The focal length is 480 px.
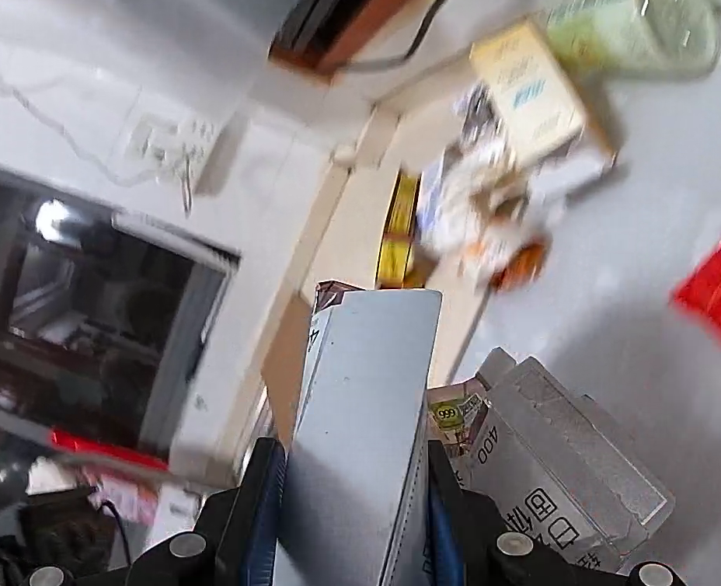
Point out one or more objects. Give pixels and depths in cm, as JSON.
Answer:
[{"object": "silver foil pouch", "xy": [366, 451], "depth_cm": 10.1}, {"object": "grey carton", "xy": [568, 466], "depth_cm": 12.0}]

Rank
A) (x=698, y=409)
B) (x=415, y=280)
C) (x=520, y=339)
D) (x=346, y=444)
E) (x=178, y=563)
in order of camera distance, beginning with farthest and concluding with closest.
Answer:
(x=415, y=280)
(x=520, y=339)
(x=698, y=409)
(x=346, y=444)
(x=178, y=563)

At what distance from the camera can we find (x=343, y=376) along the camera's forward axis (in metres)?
0.114

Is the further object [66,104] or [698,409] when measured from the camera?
[66,104]

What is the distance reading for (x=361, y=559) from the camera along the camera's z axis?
0.288 feet

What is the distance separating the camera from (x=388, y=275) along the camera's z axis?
42.6 cm

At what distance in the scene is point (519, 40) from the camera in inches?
11.73

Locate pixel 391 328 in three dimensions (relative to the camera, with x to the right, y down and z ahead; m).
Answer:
(0.008, 0.009, 0.119)

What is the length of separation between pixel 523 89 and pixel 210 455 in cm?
97.7

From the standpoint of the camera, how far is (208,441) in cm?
99.4

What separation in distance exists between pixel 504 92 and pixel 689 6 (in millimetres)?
146

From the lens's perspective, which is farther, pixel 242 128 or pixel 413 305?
pixel 242 128

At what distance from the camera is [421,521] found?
9.2cm

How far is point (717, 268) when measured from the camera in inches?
6.16

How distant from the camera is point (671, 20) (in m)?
0.192

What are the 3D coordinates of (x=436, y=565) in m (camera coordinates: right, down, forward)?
(0.016, 0.054, 0.084)

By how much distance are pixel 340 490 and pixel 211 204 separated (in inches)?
34.20

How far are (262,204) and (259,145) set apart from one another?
0.118m
